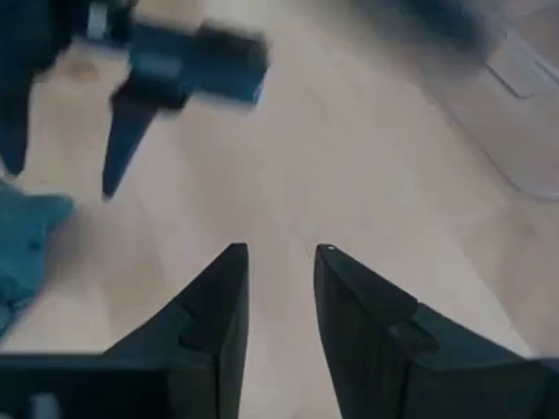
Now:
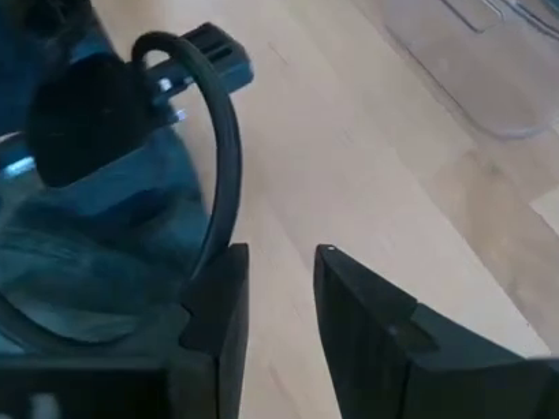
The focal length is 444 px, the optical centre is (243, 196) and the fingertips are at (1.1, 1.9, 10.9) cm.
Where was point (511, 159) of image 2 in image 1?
[547, 220]
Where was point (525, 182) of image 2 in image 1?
out of view
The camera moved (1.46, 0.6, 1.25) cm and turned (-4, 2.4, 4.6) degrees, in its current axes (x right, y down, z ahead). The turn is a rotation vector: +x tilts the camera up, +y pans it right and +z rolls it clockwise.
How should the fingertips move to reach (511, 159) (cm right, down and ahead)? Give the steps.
In image 1: (547, 220)
Lens distortion: small
Without the rotation = (547, 220) rotated by (4, -2.4, -4.6) degrees = (520, 166)
Disparity in x = 520 - 511 = 9 px, too small to triangulate
Depth by eye: about 29.1 cm
Right of the camera: about 17.8 cm
Down from the camera: about -2.5 cm
Offset = (right, down, depth) - fingertips = (17.8, -2.5, 29.1) - (1.1, 1.9, 10.9) = (16.7, -4.4, 18.2) cm
Between the fingers? no
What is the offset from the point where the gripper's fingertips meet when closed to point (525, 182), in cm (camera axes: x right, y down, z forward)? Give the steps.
In image 1: out of view, so can't triangulate
Depth by eye: about 28.4 cm
Right of the camera: about 18.3 cm
Down from the camera: about -0.9 cm
Offset = (right, down, depth) - fingertips = (18.3, -0.9, 28.4) - (1.1, 1.9, 10.9) = (17.2, -2.8, 17.5) cm
Between the fingers? no
